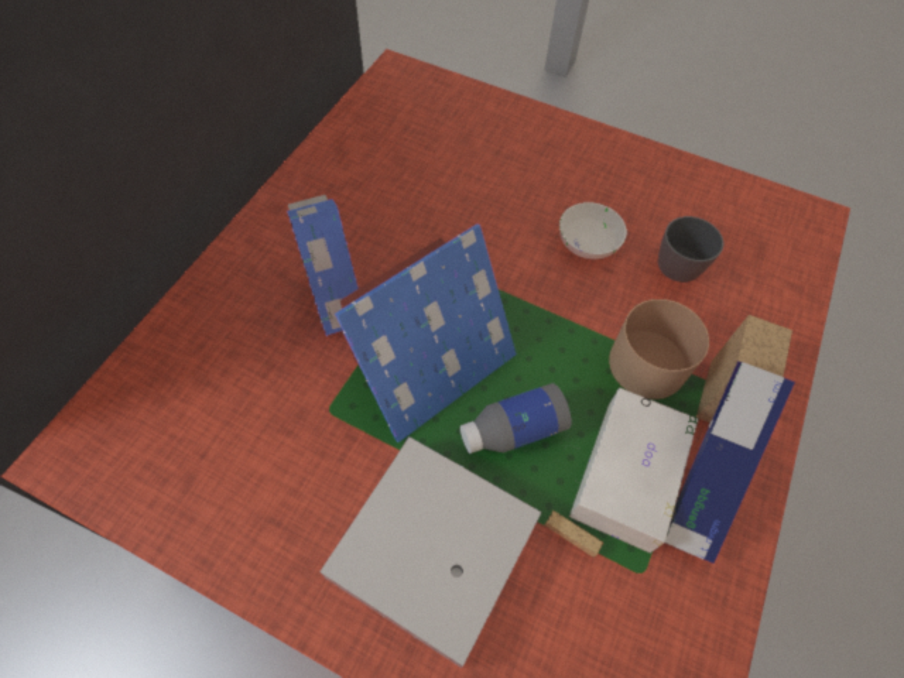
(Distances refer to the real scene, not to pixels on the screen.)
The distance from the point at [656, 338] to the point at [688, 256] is 14 centimetres.
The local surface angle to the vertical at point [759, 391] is 55°.
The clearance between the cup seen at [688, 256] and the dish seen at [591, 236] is 4 centimetres.
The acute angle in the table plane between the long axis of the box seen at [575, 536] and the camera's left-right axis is 34°.
